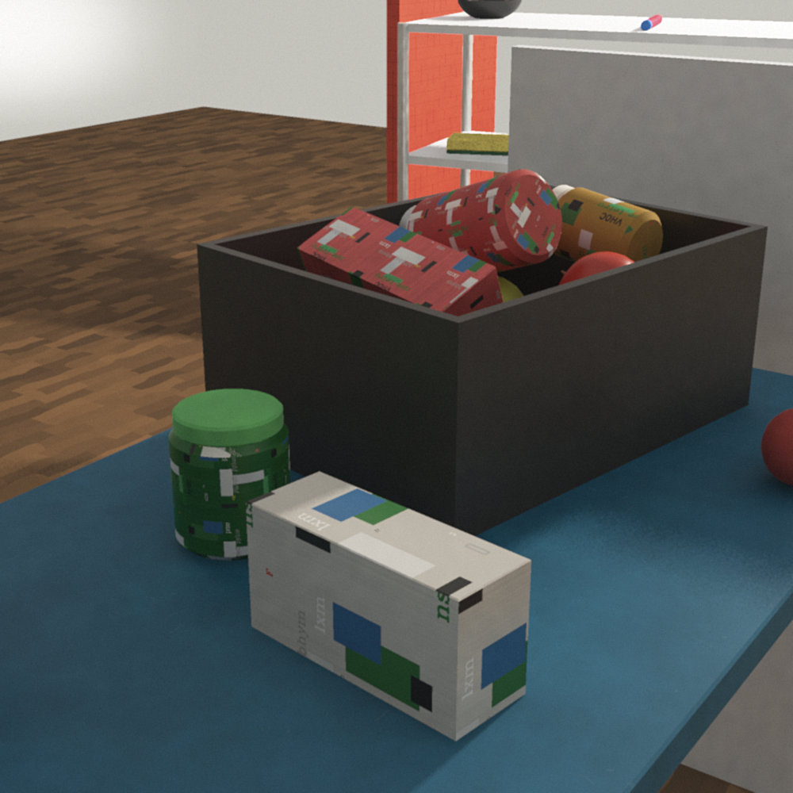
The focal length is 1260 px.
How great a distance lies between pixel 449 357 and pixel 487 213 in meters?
0.242

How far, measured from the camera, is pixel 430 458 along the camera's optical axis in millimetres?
908

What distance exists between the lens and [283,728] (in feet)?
2.328

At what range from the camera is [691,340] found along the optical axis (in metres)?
1.071

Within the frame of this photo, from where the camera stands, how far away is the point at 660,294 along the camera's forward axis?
1019mm

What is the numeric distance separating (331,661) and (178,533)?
0.195 m

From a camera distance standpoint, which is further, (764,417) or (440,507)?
(764,417)

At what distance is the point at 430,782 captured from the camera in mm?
666

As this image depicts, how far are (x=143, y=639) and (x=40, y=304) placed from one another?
9.613 feet

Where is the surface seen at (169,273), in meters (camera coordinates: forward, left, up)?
(3.882, 0.702, 0.381)

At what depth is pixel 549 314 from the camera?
92.1cm

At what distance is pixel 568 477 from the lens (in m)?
0.995

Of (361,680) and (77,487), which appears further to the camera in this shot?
(77,487)

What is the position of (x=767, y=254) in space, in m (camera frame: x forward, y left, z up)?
(1.380, -0.407, 0.156)

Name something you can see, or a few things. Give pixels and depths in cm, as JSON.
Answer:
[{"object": "box", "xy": [390, 600], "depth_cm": 70.5}]

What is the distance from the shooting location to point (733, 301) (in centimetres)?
110.5

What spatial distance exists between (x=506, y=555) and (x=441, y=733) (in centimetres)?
10.6

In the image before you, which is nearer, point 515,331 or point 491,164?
point 515,331
